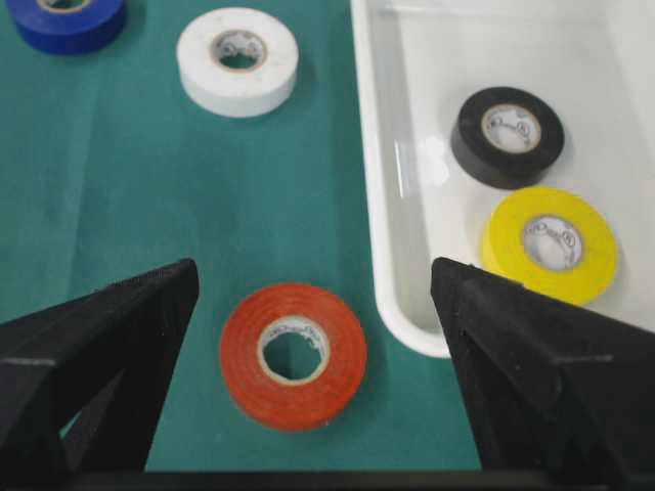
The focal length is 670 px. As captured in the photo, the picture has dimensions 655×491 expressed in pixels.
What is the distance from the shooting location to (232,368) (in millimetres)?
324

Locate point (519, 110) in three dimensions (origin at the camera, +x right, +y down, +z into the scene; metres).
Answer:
(0.122, -0.091, 0.416)

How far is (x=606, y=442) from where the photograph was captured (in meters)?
0.078

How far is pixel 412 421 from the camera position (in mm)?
338

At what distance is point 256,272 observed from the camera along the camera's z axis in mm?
367

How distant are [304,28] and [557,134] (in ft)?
0.600

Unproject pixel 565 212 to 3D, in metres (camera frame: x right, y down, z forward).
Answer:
(0.139, -0.025, 0.384)

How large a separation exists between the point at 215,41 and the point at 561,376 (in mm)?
381

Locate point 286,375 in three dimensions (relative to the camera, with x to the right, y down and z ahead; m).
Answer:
(-0.019, 0.061, 0.339)

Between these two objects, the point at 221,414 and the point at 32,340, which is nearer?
the point at 32,340

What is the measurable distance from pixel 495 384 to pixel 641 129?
38.0cm

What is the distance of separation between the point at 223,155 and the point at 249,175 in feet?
0.068

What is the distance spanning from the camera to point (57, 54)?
16.64 inches

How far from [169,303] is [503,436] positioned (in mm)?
69

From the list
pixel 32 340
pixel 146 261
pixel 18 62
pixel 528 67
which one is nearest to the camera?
pixel 32 340

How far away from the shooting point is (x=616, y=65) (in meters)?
0.468

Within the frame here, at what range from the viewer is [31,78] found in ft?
1.357

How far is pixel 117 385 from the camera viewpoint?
0.127 m

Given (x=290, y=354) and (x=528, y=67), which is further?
(x=528, y=67)

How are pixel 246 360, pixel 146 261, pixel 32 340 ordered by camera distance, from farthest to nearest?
pixel 146 261
pixel 246 360
pixel 32 340

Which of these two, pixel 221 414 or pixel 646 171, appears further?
pixel 646 171

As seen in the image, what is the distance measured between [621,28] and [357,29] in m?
0.204

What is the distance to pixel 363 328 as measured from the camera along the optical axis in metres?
0.358
